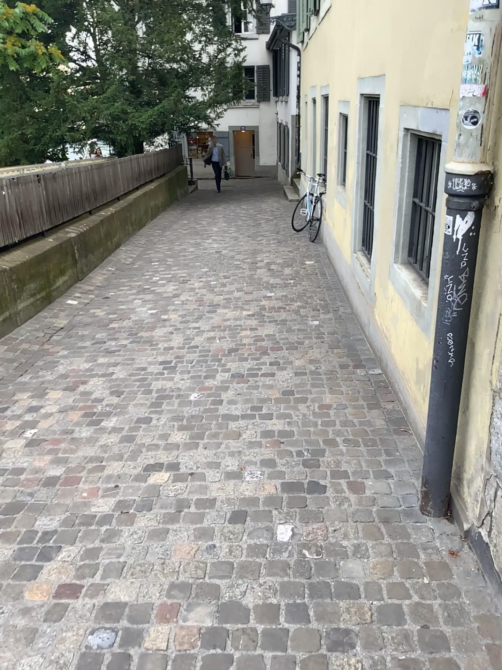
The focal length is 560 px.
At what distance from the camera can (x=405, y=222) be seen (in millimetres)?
3346

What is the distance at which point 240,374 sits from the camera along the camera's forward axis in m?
3.81

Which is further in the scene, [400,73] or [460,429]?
[400,73]

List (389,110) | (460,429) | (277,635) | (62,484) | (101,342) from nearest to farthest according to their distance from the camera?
(277,635) < (460,429) < (62,484) < (389,110) < (101,342)

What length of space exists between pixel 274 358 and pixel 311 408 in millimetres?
833

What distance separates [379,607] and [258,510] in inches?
26.4

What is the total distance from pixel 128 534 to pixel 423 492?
124 cm

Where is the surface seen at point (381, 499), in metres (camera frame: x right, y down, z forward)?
(0.57, 0.74, 2.39)

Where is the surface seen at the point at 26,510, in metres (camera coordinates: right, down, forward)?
(-0.99, 0.81, 2.48)

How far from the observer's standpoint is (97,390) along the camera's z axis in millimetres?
3676

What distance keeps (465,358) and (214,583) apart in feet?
4.01

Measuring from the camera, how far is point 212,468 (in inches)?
107

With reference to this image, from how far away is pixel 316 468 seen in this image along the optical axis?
265 centimetres

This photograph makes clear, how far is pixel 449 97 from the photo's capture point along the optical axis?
229cm

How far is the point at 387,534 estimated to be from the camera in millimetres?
2193

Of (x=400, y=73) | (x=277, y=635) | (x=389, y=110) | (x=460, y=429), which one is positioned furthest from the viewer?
(x=389, y=110)

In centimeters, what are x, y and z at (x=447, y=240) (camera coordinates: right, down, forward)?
(67, -29, 189)

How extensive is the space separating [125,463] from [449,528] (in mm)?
1538

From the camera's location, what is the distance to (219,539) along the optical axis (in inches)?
87.8

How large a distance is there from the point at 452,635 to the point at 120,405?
7.44ft

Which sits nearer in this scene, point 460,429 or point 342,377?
point 460,429

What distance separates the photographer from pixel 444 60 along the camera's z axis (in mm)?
2430

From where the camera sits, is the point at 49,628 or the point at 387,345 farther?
the point at 387,345
